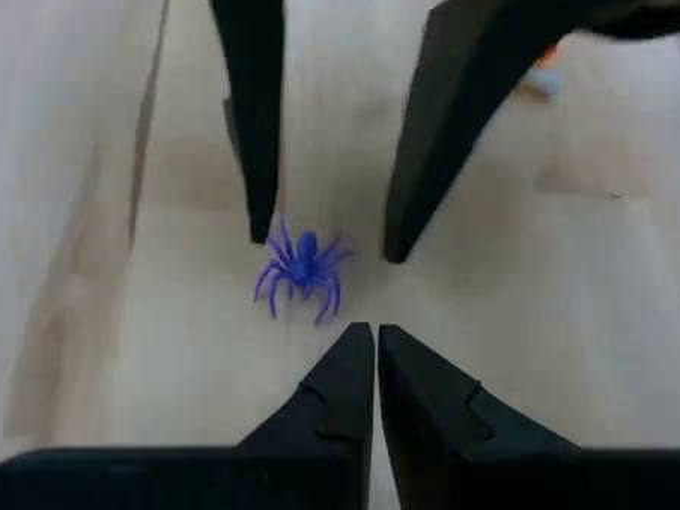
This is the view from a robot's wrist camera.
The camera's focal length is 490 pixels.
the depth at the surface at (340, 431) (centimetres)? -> approx. 6.1 centimeters
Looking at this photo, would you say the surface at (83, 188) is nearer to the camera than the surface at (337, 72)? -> yes
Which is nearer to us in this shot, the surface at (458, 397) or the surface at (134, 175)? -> the surface at (458, 397)
